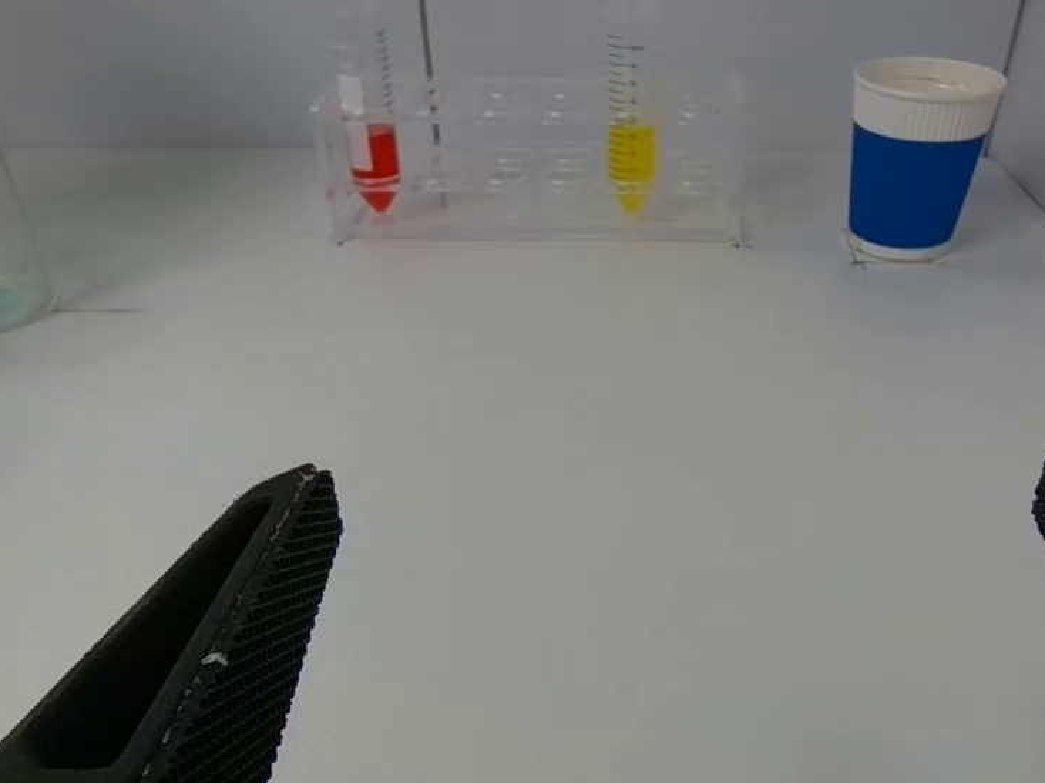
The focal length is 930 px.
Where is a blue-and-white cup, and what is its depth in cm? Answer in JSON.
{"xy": [928, 97], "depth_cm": 45.5}
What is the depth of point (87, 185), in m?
0.618
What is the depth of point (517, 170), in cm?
59.4
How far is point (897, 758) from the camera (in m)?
0.258
